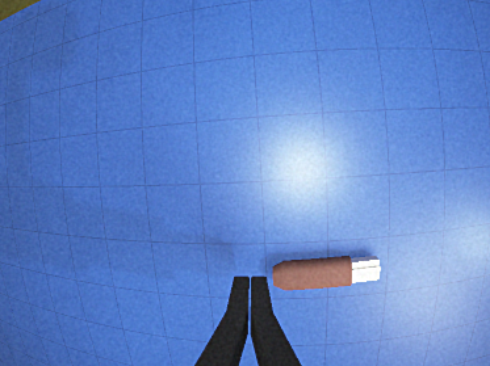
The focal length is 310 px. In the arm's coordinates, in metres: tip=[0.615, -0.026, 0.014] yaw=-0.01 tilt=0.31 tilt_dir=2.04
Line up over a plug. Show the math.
Plug: pixel (325, 272)
Going straight down, the gripper lands at: (256, 270)
Offset right in the image ≈ 0.036 m
Offset up in the image ≈ 0.005 m
Image right, in the arm's axes = (cos(yaw), sin(yaw)) = (cos(-0.01), sin(-0.01)) = (1.000, -0.010)
Image up, in the arm's axes = (-sin(yaw), cos(yaw)) = (0.010, 1.000)
Move = offset right · image right + offset up · image up = 0.036 · (1.000, -0.010) + 0.005 · (0.010, 1.000) = (0.036, 0.005) m
Target = tip + move = (0.615, -0.026) + (0.036, 0.005) = (0.651, -0.021) m
Distance to move = √(0.036² + 0.005²) = 0.036 m
Lined up before moving (within 0.02 m)? 0.036 ≥ 0.02, so no
